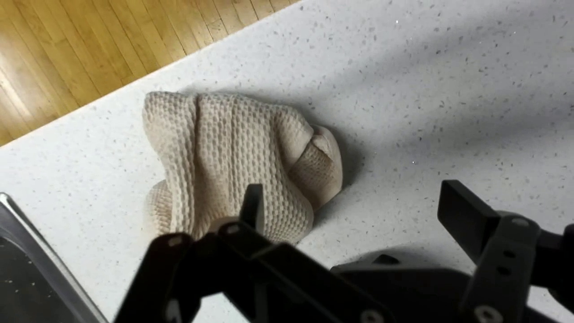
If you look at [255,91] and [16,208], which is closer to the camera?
[255,91]

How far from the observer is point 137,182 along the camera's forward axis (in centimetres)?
32.8

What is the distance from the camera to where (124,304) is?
84mm

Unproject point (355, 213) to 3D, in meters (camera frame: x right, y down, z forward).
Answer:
(0.060, 0.047, 0.300)

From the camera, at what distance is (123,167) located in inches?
12.76

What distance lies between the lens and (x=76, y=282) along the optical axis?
39.9cm

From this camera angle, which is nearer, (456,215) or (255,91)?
(456,215)

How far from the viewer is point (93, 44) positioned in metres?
0.937

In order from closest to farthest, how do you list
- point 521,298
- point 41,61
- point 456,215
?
point 521,298 < point 456,215 < point 41,61

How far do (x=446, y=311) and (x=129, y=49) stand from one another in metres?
1.039

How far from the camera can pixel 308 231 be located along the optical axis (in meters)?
0.266

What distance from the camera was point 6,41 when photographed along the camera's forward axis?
0.978 meters

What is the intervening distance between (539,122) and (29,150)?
0.462m

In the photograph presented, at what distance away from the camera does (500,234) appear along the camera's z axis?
10.8 cm

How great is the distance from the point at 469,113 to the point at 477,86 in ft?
0.068

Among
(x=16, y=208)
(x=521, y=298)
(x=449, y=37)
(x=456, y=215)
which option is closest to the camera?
(x=521, y=298)

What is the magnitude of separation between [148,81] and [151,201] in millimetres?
104

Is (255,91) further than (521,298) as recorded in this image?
Yes

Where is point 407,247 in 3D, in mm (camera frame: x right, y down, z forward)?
(110, 80, 305)

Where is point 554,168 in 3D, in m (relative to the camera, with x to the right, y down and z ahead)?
(0.206, 0.005, 0.256)

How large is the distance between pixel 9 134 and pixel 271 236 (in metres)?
1.222

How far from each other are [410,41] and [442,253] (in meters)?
0.189

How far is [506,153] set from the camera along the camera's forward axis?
258mm
